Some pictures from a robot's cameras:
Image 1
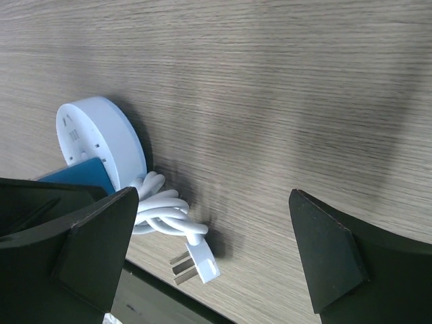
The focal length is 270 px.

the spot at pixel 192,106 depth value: 19.9 cm
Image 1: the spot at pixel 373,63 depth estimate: 13.2 cm
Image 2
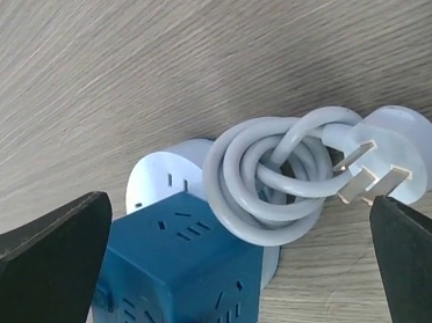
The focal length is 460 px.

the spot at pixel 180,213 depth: 22.5 cm
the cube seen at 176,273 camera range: 18.2 cm
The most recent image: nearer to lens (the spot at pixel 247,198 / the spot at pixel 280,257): the spot at pixel 247,198
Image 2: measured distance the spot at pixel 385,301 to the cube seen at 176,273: 10.3 cm
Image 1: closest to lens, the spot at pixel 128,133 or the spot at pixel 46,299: the spot at pixel 46,299
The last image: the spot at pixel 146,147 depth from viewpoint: 31.6 cm
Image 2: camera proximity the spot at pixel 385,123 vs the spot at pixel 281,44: the spot at pixel 385,123
